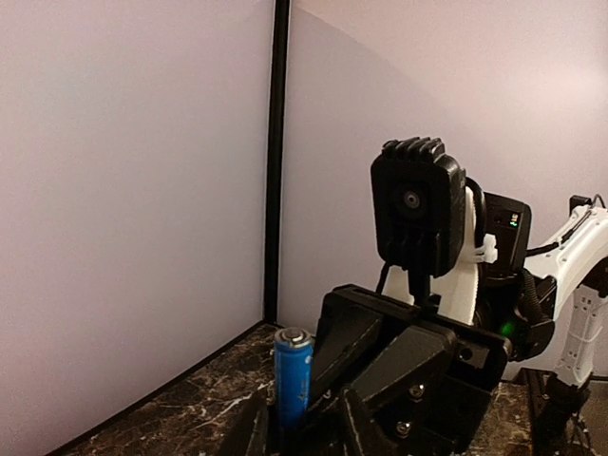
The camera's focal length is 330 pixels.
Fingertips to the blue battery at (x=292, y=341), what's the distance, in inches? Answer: 1.1 inches
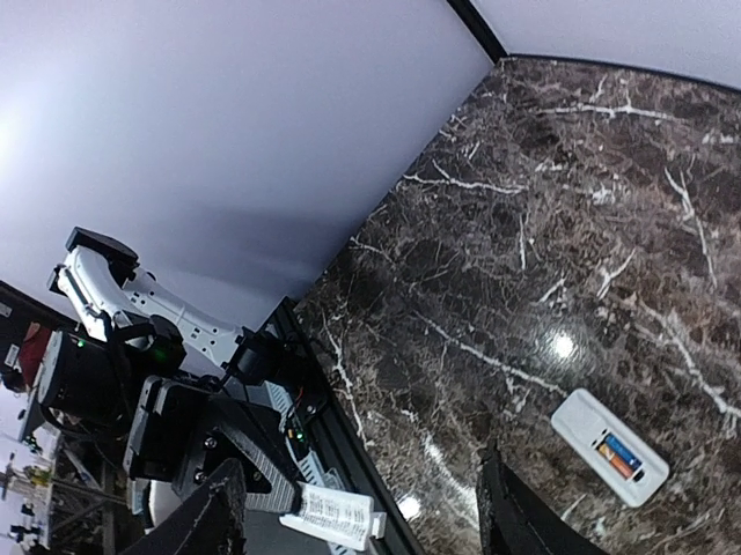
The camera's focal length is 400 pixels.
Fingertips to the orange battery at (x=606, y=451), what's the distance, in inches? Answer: 12.5 inches
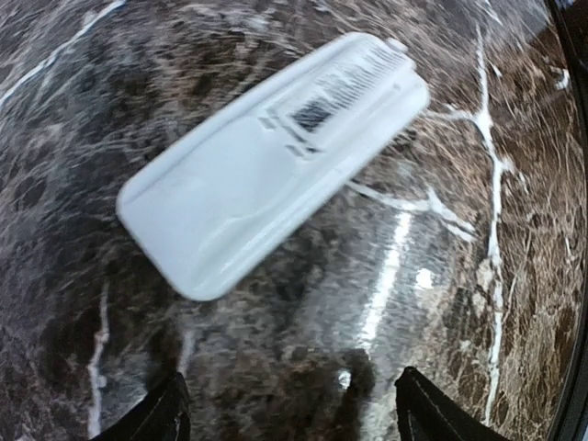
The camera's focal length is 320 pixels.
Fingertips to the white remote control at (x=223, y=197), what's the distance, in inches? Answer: 2.6 inches
